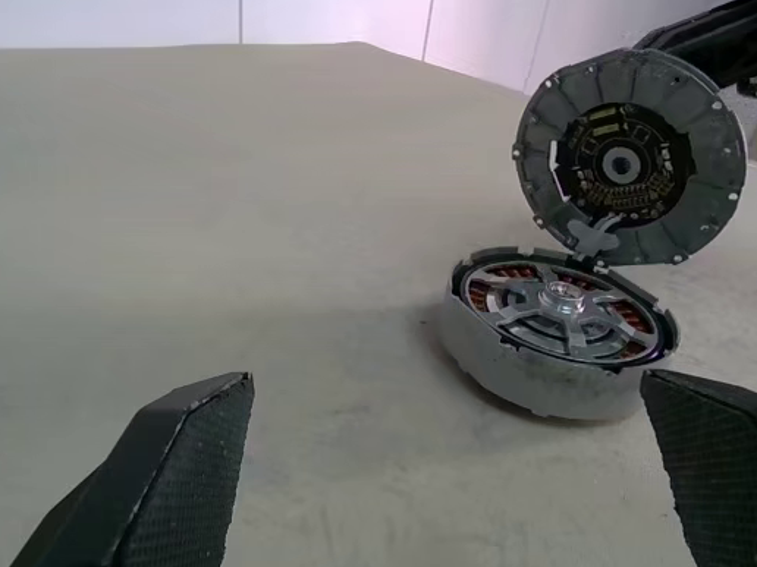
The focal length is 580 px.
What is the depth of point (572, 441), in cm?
20.5
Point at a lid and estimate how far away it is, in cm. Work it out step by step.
Position in the image: (628, 151)
Edges: (514, 157), (744, 157)
Span in the image = 744 - 514 = 230 px
Physical span ≈ 8.3 cm
Depth = focal length * physical span / span in the image = 580 * 8.3 / 230 = 20.9 cm
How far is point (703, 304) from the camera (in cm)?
30.7
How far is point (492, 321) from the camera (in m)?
0.213
